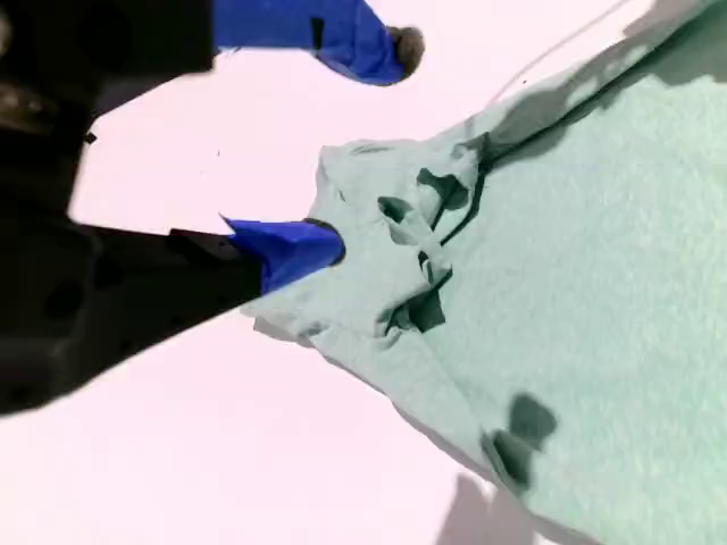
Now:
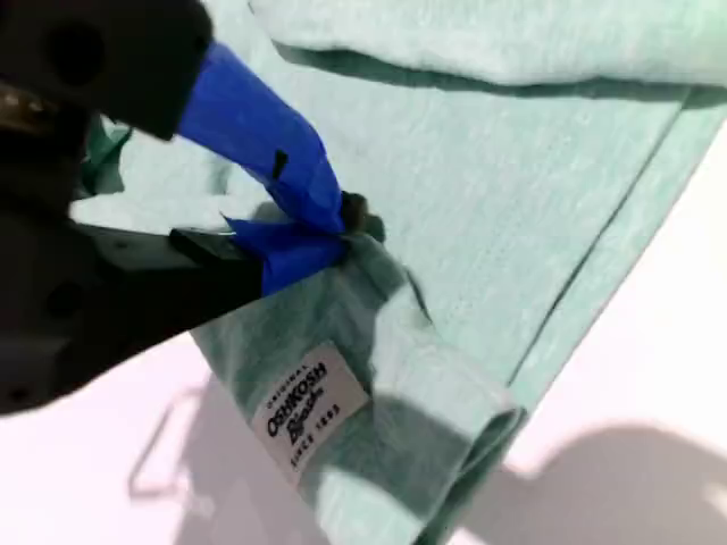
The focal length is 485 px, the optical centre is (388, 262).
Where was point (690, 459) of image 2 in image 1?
out of view
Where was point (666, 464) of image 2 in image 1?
out of view
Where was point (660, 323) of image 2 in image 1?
out of view
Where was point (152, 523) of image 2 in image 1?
out of view
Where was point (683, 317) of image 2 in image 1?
out of view
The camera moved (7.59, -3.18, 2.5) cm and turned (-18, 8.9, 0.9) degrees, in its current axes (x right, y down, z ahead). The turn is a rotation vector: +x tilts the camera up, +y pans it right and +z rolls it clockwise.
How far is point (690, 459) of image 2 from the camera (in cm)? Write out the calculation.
In image 1: out of view, so can't triangulate
Estimated depth ~ 8.3 cm
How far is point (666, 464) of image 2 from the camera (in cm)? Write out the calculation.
In image 1: out of view, so can't triangulate
Estimated depth ~ 8.5 cm
